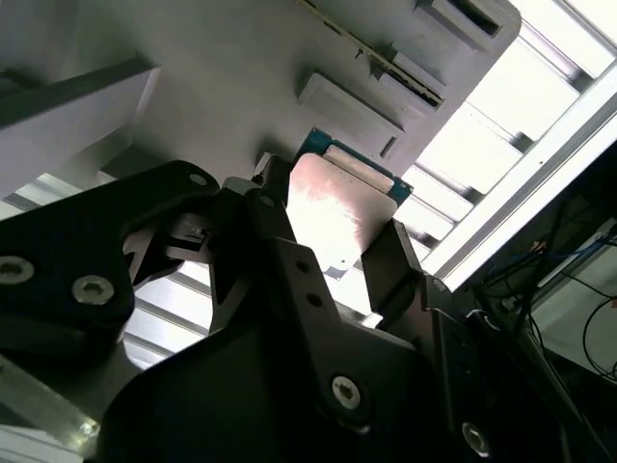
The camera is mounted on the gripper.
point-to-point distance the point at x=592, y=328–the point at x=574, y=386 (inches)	16
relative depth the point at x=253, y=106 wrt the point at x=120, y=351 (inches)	5
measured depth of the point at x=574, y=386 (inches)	58
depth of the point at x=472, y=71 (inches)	7
